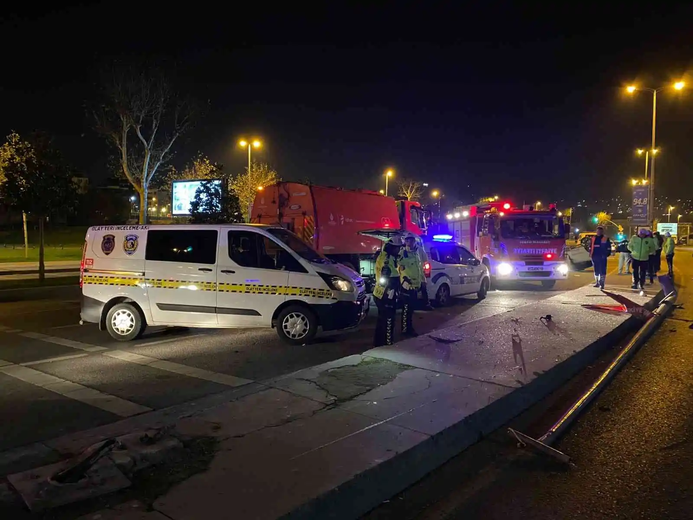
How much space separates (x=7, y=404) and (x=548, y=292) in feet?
49.8

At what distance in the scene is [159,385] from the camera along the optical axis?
21.2 ft

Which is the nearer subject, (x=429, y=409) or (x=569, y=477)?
(x=569, y=477)

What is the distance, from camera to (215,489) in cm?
348

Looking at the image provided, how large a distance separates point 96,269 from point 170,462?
20.1 ft

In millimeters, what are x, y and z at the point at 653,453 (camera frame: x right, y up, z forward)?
(2615, -1646, 4566)

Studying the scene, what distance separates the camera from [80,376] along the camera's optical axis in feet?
22.5

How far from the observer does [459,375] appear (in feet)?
20.4

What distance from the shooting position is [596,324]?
9508 mm

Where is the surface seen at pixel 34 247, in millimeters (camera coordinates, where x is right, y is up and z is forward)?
(-25373, 1037, 43562)

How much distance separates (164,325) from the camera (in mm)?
9516

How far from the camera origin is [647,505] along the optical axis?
3.69 metres

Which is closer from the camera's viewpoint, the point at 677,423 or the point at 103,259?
the point at 677,423

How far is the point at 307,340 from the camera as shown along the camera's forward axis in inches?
338

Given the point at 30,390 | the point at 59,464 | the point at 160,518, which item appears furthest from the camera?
the point at 30,390

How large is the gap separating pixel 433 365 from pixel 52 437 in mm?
4187

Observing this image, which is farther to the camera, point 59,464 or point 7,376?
point 7,376

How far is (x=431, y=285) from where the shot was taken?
13008 mm

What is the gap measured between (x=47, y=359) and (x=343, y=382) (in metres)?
4.70

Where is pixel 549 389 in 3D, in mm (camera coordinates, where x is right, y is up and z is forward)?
(2388, -1518, 6301)

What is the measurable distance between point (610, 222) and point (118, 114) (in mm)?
49241

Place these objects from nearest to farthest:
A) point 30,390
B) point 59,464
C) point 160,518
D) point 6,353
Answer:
1. point 160,518
2. point 59,464
3. point 30,390
4. point 6,353

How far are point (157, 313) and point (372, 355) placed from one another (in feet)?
12.9
